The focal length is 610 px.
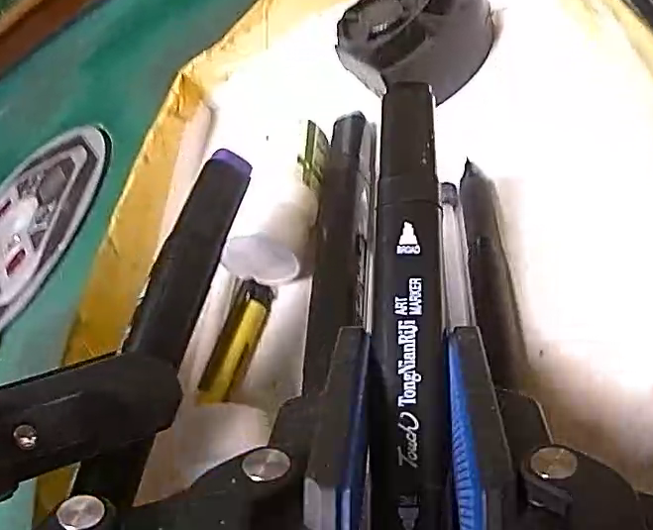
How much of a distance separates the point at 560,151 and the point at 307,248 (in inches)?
3.45

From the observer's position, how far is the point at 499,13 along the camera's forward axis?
0.225 m

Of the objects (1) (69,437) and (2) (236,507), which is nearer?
(2) (236,507)

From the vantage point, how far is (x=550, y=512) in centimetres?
7.6

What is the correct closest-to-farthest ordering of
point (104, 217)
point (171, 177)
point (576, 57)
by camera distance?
point (576, 57) → point (171, 177) → point (104, 217)

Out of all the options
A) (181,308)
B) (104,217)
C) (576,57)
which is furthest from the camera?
(104,217)

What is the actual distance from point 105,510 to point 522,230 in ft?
0.444

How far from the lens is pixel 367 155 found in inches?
8.63

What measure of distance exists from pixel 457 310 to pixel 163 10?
0.454 meters

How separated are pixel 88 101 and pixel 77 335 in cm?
32.4

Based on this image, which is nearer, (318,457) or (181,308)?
(318,457)

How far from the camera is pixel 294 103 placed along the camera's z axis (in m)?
0.263

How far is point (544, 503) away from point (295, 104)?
0.717 ft

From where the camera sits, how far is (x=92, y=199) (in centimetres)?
34.4

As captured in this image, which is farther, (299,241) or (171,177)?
(171,177)

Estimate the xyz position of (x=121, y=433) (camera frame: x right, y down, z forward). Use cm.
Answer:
(-4.5, 3.7, 12.3)

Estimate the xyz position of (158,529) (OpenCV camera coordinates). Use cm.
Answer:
(-2.4, 3.8, 7.8)

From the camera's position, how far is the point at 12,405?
10.5cm

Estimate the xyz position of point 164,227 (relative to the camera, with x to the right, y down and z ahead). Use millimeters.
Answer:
(-68, -15, 250)

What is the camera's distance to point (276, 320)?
7.96 inches

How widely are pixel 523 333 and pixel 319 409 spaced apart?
0.241ft

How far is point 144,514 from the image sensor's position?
81 millimetres

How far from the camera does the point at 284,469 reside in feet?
0.278
